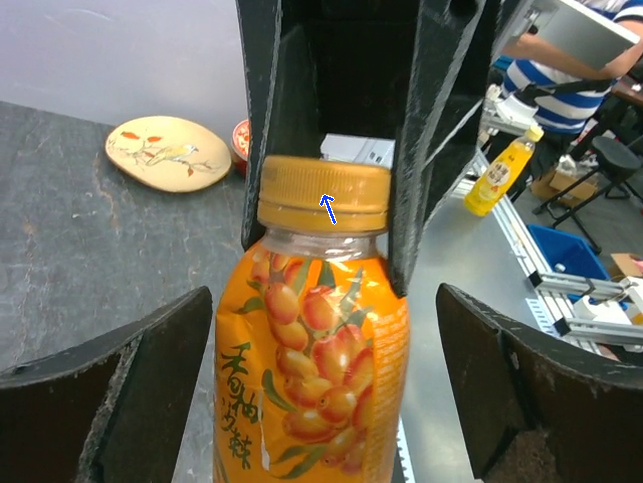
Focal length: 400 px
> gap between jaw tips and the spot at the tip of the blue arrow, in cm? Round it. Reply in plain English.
The separation between the fingertips and the spot at the tip of the blue arrow measures 5cm.
